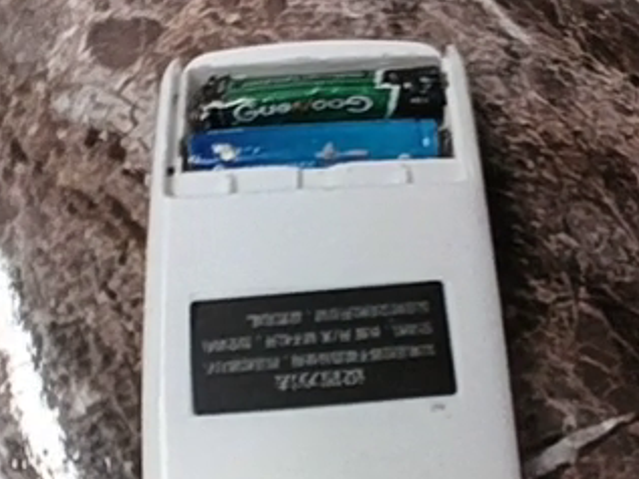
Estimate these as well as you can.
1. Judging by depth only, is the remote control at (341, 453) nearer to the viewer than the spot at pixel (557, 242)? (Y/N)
Y
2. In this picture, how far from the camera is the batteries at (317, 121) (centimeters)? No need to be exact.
Approximately 12 centimeters
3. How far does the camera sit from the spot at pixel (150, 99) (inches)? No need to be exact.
Approximately 5 inches
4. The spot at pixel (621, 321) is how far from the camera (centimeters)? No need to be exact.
Approximately 11 centimeters
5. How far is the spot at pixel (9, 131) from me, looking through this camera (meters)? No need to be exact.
Approximately 0.14 meters
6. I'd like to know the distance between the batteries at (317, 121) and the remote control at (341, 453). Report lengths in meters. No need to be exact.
Approximately 0.06 meters
